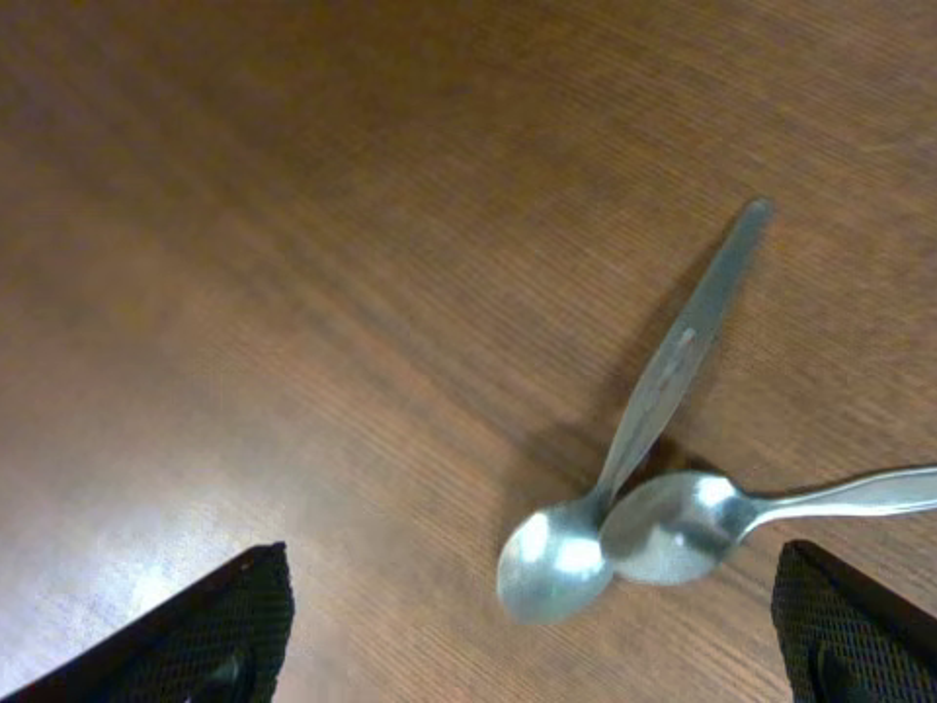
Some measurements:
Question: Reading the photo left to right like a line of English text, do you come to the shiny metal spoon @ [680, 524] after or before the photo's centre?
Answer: After.

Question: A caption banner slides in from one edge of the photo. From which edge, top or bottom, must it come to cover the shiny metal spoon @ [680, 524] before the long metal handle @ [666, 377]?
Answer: Bottom.

